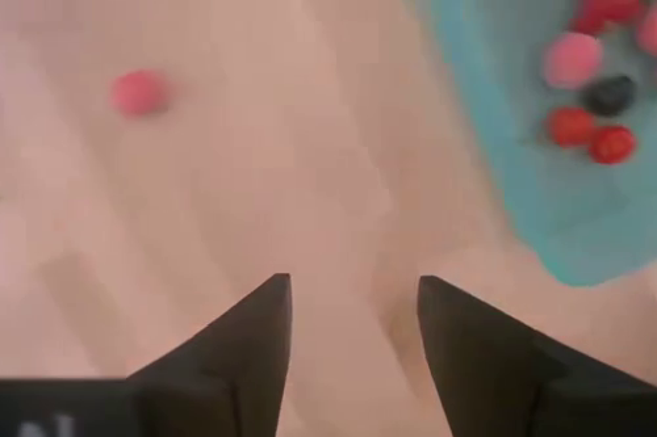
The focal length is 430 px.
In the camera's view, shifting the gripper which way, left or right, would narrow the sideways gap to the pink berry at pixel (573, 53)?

right

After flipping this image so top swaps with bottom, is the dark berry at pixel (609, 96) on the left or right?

right

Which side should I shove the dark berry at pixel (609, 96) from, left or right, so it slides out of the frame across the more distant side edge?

right

